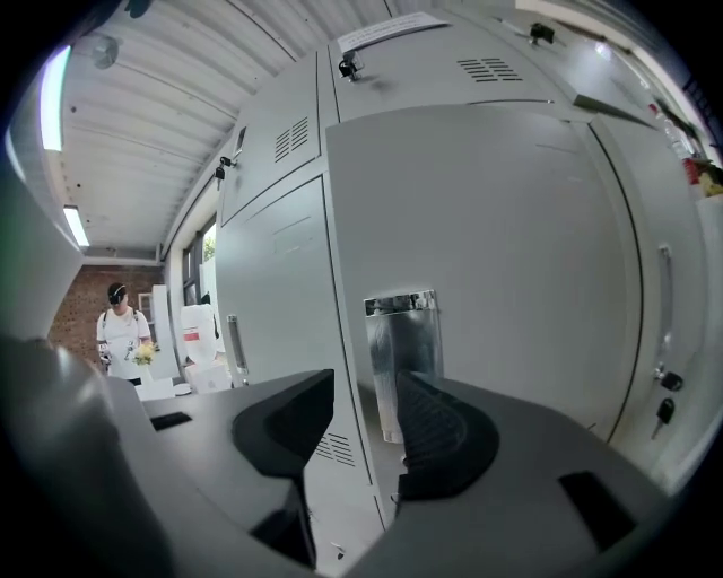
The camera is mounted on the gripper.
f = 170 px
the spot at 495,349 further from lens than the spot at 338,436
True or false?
false
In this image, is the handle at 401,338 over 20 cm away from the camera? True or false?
false
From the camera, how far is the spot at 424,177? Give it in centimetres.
I'd say 13.0 cm.
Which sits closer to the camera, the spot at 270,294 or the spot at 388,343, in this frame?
The spot at 388,343 is in front.
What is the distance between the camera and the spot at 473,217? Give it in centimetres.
About 11.6 cm from the camera.
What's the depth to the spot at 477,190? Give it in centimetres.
11.3 cm.
